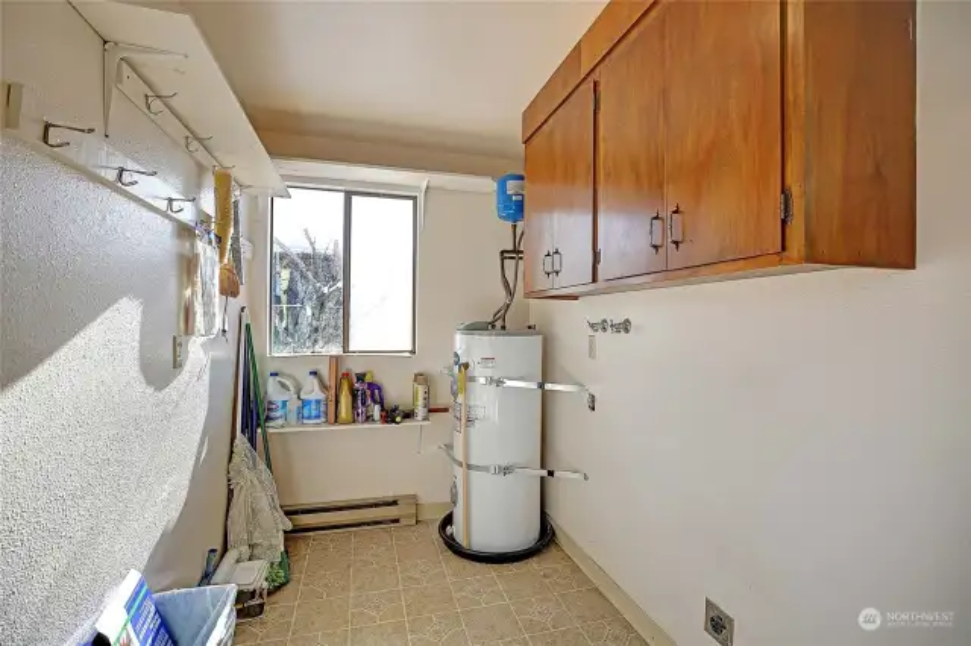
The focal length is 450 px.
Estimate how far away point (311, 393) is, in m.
2.93
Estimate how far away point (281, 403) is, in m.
2.89
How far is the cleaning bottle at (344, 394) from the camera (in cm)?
296.1
